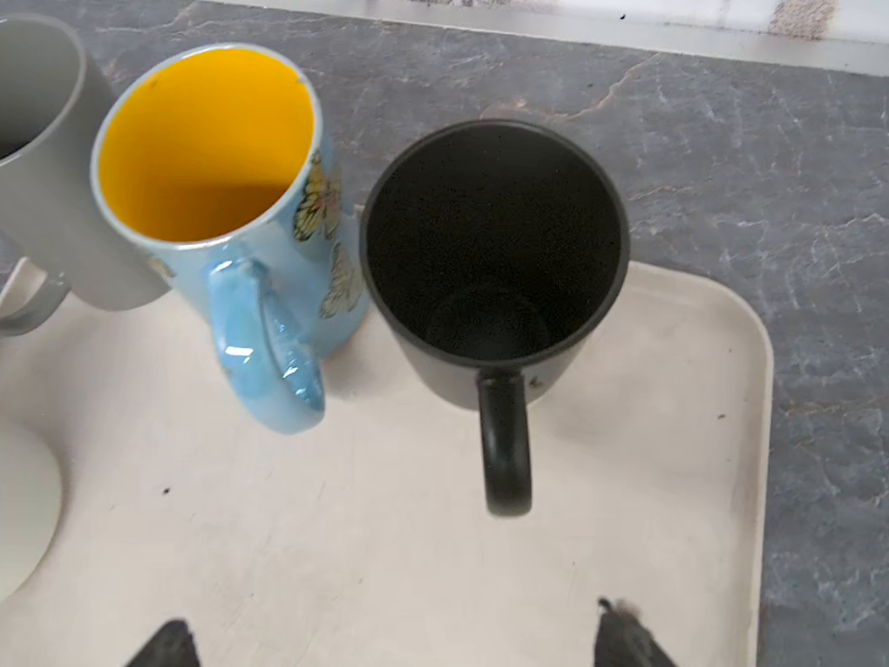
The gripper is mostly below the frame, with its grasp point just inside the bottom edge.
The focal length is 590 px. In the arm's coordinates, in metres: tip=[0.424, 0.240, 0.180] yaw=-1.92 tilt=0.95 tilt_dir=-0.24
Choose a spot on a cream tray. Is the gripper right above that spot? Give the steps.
Cream tray: at (349, 585)
Where the gripper would land: (447, 647)
Offset right in the image ≈ -0.041 m
Offset up in the image ≈ 0.022 m
Image right, in the arm's axes = (cos(yaw), sin(yaw)) = (cos(-1.92), sin(-1.92)) = (-0.342, -0.940)
Image up, in the arm's axes = (-sin(yaw), cos(yaw)) = (0.940, -0.342)
Move = offset right × image right + offset up × image up = -0.041 × (-0.342, -0.940) + 0.022 × (0.940, -0.342) = (0.035, 0.031) m
New position = tip + move = (0.424, 0.240) + (0.035, 0.031) = (0.459, 0.271) m
Length of the move = √(0.035² + 0.031²) = 0.047 m
Lined up (within 0.02 m)? 0.047 ≥ 0.02, so no
